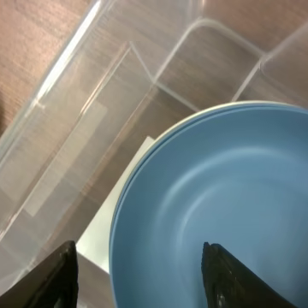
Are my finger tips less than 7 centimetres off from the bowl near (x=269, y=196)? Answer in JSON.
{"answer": false}
